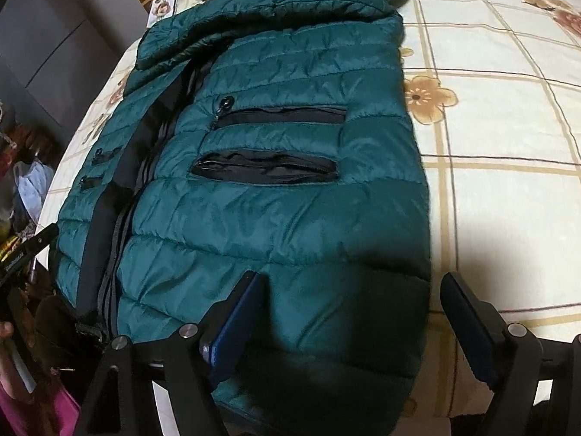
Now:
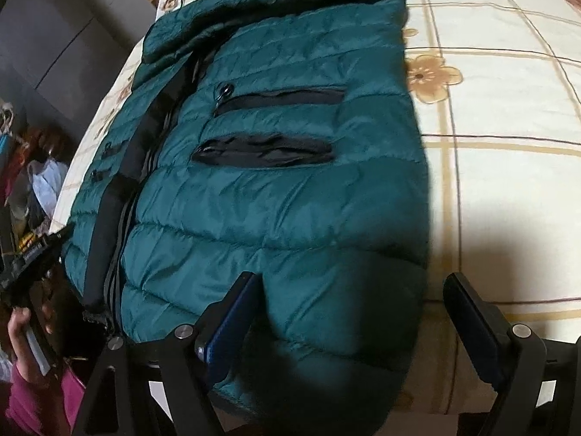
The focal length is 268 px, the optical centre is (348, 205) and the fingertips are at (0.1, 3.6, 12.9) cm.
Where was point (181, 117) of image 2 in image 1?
[178, 127]
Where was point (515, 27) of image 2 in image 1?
[506, 49]
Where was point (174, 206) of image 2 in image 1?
[174, 218]
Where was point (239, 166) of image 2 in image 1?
[244, 182]
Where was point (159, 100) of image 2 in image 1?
[155, 109]
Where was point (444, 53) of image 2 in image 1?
[439, 74]
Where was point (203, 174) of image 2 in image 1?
[205, 187]
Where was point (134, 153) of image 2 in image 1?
[128, 162]
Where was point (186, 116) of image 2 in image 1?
[184, 127]
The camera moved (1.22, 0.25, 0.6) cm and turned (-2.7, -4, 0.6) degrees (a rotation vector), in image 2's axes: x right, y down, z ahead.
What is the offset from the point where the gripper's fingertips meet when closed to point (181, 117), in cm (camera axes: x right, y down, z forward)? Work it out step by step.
In image 1: (178, 127)
Lens distortion: too large to triangulate
Depth by eye ≈ 20.0 cm
Right of the camera ≈ -15.2 cm
Down from the camera ≈ -8.0 cm
Offset = (right, down, depth) − fingertips = (-15.2, -8.0, 20.0) − (0.1, 3.6, 12.9) = (-15.3, -11.6, 7.1) cm
Between the fingers? no
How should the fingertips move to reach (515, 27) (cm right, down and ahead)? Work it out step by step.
In image 1: (506, 49)
Lens distortion: too large to triangulate
Depth by eye ≈ 17.9 cm
Right of the camera ≈ 16.3 cm
Down from the camera ≈ -17.3 cm
Offset = (right, down, depth) − fingertips = (16.3, -17.3, 17.9) − (0.1, 3.6, 12.9) = (16.2, -20.9, 5.0) cm
Between the fingers? no
